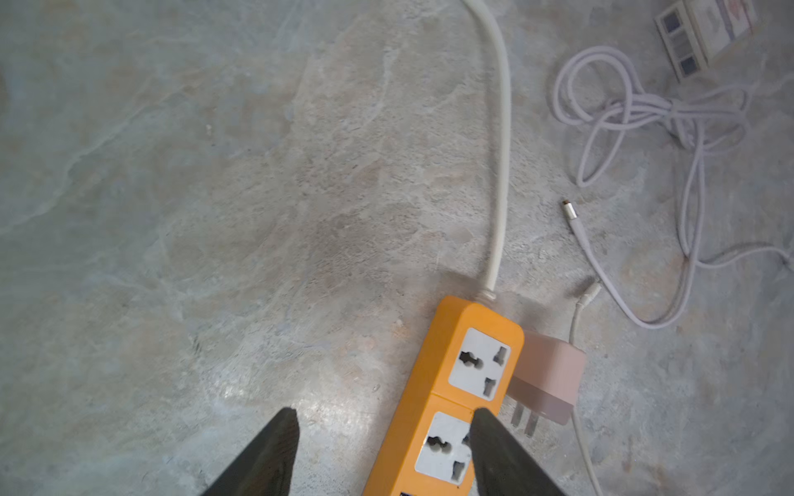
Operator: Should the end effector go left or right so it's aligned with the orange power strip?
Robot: Right.
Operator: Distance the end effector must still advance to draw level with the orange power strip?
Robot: 5.8 cm.
